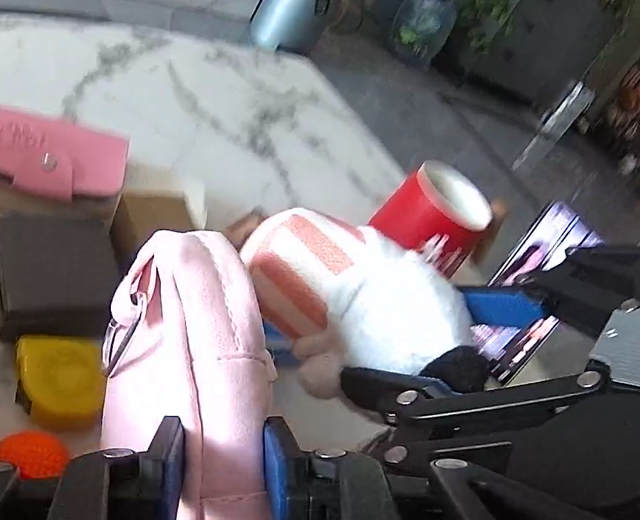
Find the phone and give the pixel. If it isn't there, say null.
(551, 242)
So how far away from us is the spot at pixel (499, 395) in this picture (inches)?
7 inches.
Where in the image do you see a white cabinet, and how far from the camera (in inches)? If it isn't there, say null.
null
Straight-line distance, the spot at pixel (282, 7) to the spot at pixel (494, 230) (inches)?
61 inches.
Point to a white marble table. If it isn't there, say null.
(105, 98)
